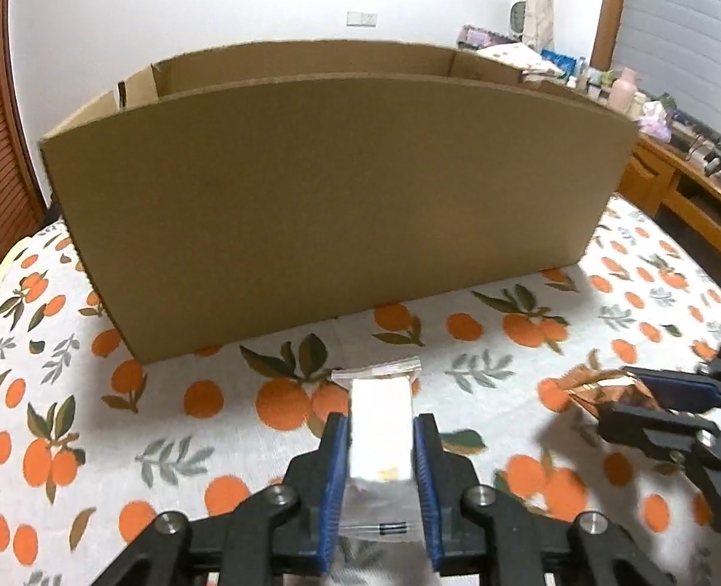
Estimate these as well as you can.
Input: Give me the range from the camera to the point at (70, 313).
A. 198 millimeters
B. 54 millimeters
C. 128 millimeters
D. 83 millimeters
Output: A. 198 millimeters
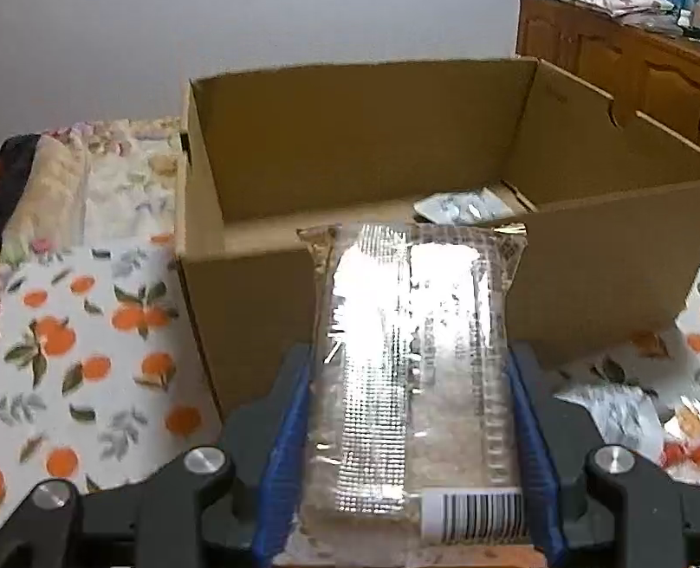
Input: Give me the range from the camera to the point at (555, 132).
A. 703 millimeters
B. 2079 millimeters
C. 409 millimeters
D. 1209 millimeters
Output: C. 409 millimeters
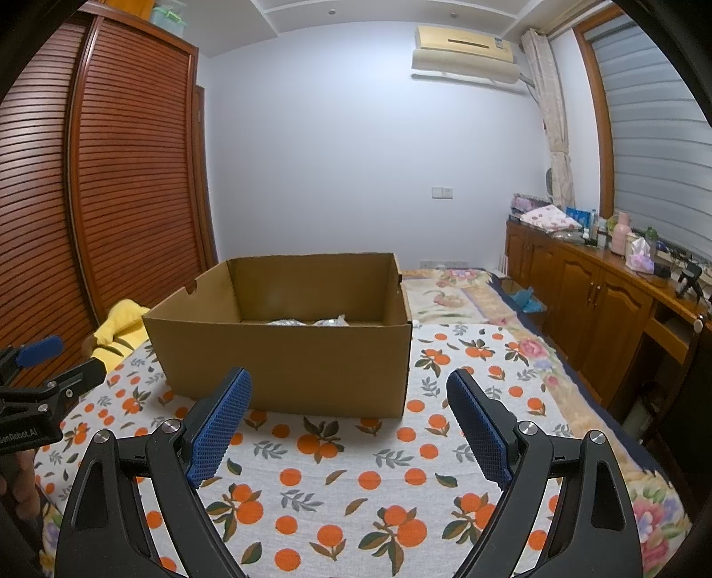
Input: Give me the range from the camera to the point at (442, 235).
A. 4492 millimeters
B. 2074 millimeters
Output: B. 2074 millimeters
